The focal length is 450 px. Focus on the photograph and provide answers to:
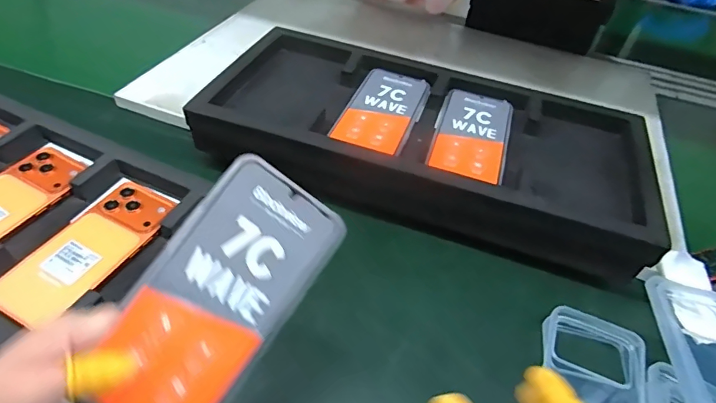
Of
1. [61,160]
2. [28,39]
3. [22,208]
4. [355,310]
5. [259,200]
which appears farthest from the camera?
[28,39]

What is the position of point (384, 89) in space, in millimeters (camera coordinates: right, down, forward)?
(32, -134, 545)

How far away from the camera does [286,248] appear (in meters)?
0.273

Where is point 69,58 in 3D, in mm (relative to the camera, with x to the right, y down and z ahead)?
(-658, -326, 1035)

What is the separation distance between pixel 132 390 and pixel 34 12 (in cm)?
110.2

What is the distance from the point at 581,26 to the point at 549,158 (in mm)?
400

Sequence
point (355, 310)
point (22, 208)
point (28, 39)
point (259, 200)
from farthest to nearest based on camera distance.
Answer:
point (28, 39), point (22, 208), point (355, 310), point (259, 200)

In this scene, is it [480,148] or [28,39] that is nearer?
[480,148]

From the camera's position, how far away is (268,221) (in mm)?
274

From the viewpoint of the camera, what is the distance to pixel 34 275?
40.7 cm

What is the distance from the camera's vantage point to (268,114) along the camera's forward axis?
0.488 meters

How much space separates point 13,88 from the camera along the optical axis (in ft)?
2.033

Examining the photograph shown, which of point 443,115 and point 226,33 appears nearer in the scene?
point 443,115

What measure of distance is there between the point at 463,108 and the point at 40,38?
1.009m

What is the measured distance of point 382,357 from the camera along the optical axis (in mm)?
392

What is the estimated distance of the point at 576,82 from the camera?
30.59 inches

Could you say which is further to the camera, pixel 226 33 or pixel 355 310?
pixel 226 33

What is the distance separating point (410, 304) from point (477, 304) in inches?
2.66

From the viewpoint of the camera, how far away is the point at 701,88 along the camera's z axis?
77.8 cm

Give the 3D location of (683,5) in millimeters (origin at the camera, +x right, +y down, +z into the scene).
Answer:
(774, -467, 1076)

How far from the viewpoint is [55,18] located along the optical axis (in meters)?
1.014

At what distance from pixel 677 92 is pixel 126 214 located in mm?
848

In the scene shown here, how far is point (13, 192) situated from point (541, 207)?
0.524 meters
